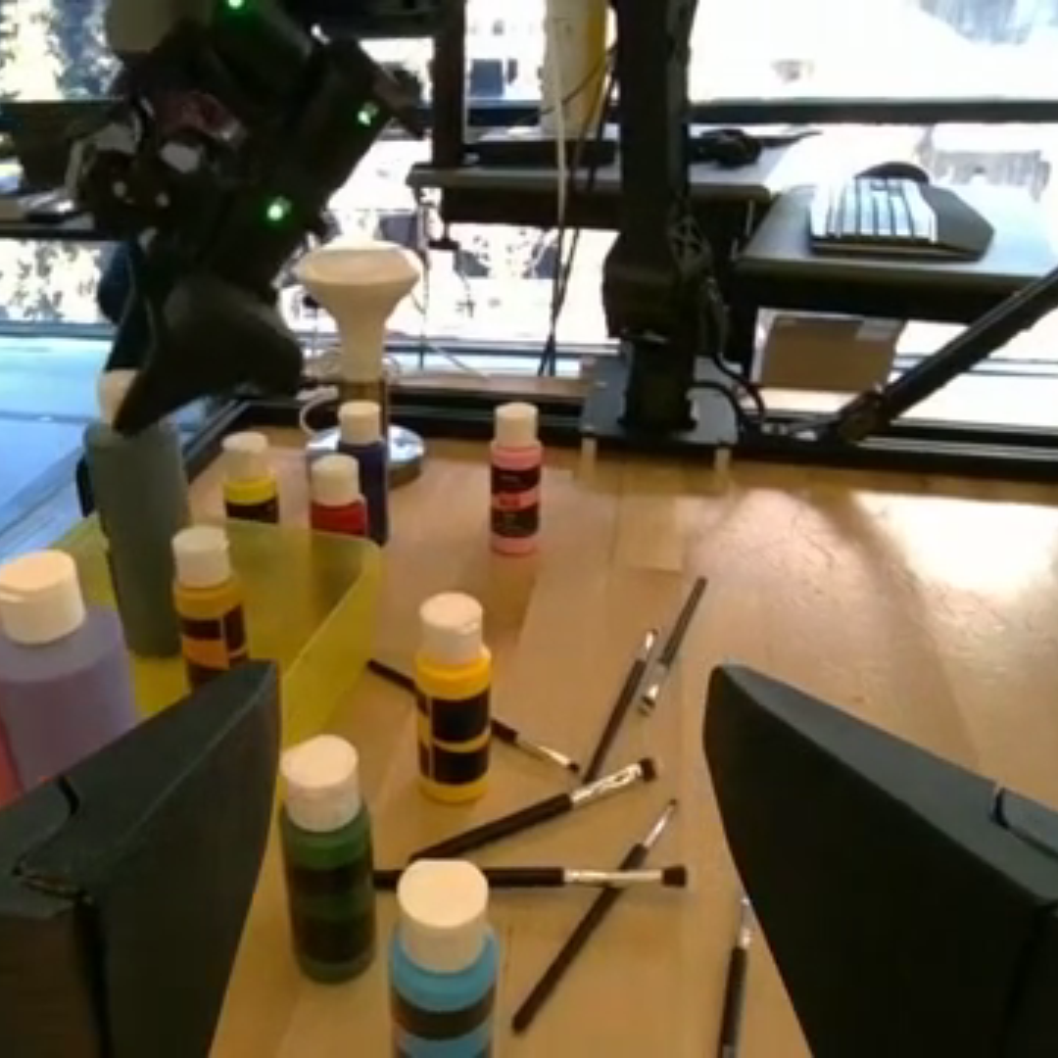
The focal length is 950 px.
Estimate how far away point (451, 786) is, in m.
0.444
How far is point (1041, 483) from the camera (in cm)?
72.9
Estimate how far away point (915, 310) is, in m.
1.044
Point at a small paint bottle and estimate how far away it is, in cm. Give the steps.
Location: (324, 812)
Endpoints: (282, 862), (373, 854)
Apparent size = √((373 - 282)² + (862 - 854)²) = 91 px
True size ≈ 3.3 cm
Depth = focal length · true size / apparent size = 950 · 3.3 / 91 = 34.5 cm
